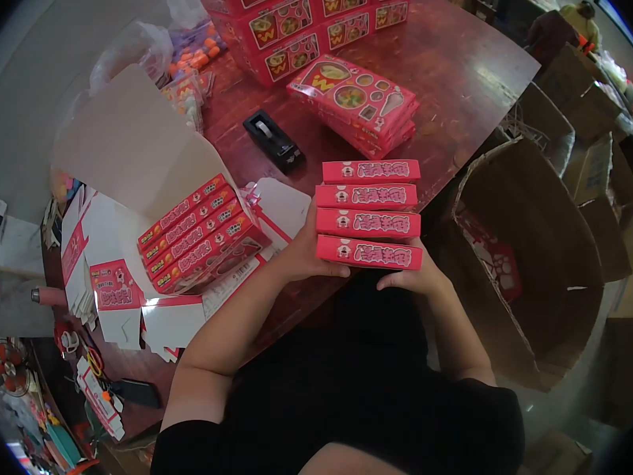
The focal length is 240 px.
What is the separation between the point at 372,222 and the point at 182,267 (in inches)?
11.63

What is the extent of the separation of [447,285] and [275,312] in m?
0.33

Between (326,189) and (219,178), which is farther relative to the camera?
(219,178)

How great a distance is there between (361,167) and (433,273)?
0.22 m

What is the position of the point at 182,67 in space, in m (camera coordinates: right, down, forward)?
(-0.479, -0.604, 0.609)

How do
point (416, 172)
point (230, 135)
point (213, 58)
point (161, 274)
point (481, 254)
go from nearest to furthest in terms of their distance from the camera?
point (416, 172)
point (161, 274)
point (230, 135)
point (213, 58)
point (481, 254)

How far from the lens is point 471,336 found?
1.096 feet

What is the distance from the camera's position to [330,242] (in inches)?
10.61

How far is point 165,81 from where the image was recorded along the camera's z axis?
0.62 m

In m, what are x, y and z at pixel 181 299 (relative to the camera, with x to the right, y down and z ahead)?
(-0.295, 0.137, 0.461)

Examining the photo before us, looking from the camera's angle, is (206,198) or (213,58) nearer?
(206,198)

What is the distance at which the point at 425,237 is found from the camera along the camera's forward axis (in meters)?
0.58

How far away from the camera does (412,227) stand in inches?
10.46

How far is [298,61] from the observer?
1.804 ft

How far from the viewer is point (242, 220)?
35.8 centimetres

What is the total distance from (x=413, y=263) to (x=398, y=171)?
112mm

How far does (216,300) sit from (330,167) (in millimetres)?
349

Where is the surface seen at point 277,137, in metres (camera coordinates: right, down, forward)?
(-0.082, -0.211, 0.478)

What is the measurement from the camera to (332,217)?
279 mm

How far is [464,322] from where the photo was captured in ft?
1.13

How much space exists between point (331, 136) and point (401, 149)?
0.547 feet

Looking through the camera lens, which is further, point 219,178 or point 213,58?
point 213,58

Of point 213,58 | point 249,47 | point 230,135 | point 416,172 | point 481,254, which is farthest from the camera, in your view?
point 481,254
